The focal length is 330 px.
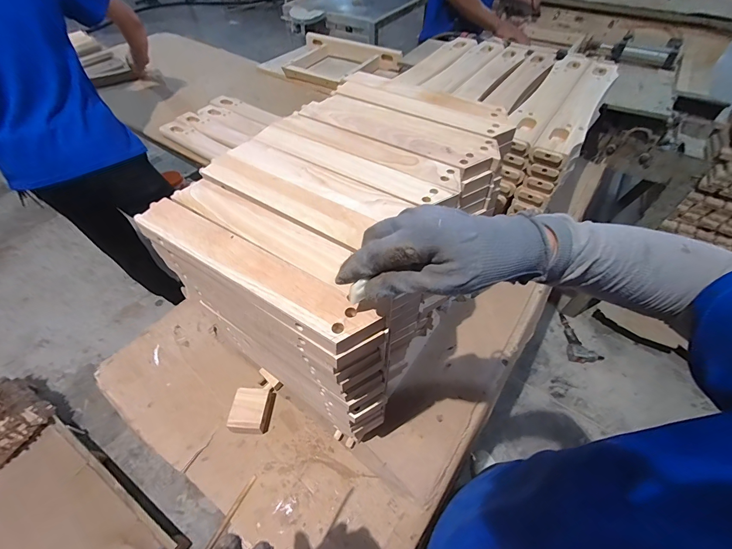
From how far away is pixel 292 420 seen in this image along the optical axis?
54.3 centimetres

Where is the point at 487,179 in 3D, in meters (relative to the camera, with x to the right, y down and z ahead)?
(0.162, -0.127, 0.433)

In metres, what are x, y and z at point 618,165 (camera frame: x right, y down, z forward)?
(0.809, -0.350, 1.044)

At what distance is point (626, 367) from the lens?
1365 mm

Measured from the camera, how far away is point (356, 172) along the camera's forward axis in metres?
0.394

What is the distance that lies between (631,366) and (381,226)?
1614 millimetres

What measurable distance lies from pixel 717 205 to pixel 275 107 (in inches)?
73.74

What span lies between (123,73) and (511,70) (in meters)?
1.558

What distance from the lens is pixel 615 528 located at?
7.87 inches

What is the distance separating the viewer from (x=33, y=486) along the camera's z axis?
1040 mm

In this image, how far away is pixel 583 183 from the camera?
2.847 ft

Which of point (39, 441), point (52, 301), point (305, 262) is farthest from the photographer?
point (52, 301)

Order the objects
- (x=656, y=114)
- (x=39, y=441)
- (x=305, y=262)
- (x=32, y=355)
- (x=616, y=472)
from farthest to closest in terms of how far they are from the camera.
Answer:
(x=32, y=355), (x=39, y=441), (x=656, y=114), (x=305, y=262), (x=616, y=472)

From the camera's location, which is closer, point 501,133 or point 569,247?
point 569,247

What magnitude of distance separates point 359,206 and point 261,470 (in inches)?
16.90

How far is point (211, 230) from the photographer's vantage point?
0.338 m

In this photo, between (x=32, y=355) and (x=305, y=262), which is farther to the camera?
(x=32, y=355)

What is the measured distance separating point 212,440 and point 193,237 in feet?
1.219

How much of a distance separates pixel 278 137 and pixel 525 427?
1.338m

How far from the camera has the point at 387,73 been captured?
4.518ft

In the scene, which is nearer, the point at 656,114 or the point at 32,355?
the point at 656,114

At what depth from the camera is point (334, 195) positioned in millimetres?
367

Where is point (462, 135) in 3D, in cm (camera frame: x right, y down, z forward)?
(13.3, -19.1, 44.7)
